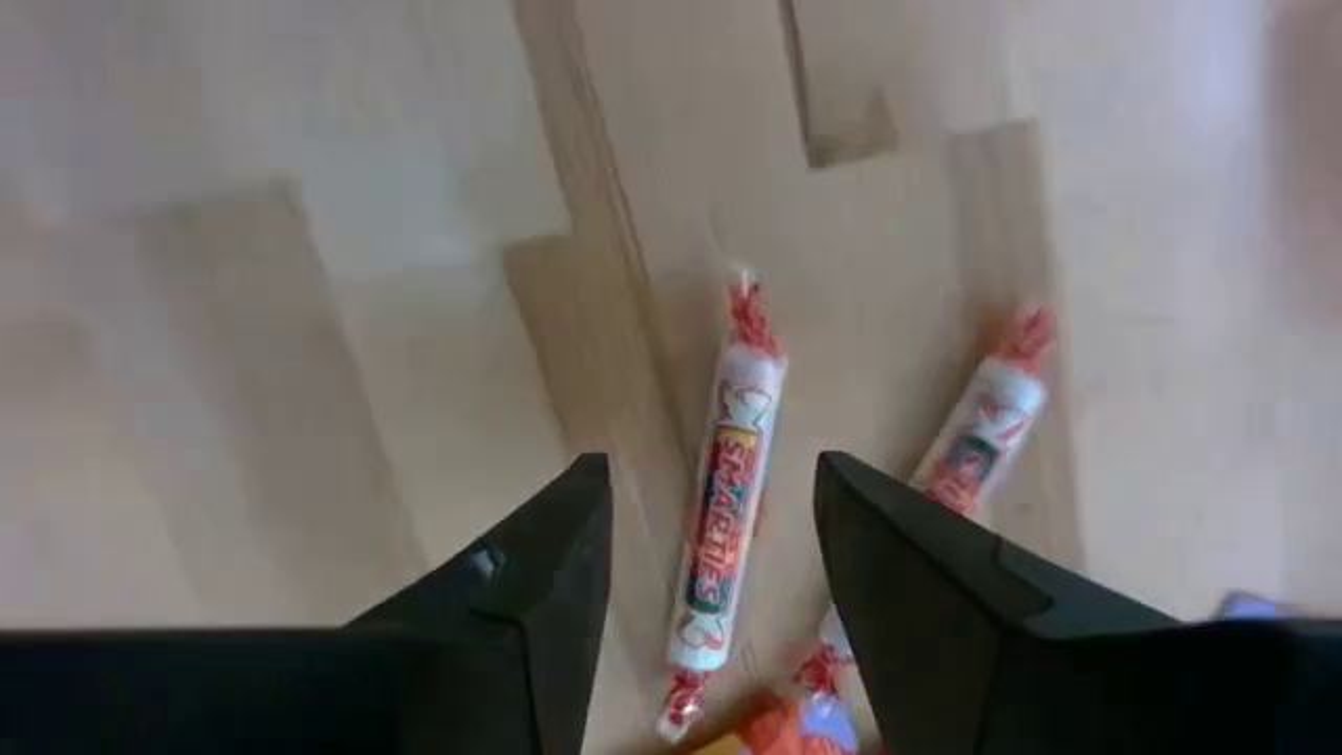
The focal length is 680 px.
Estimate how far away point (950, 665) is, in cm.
6.8
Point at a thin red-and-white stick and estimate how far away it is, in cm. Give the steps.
Position in the image: (718, 500)
Edges: (698, 502), (758, 513)
Size in pixels = sqrt((758 - 698)**2 + (513 - 502)**2) = 61 px
Actual size ~ 1.1 cm
Depth = focal length * actual size / size in pixels = 680 * 1.1 / 61 = 12.3 cm
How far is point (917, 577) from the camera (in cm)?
7.4
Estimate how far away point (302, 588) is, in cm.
13.1
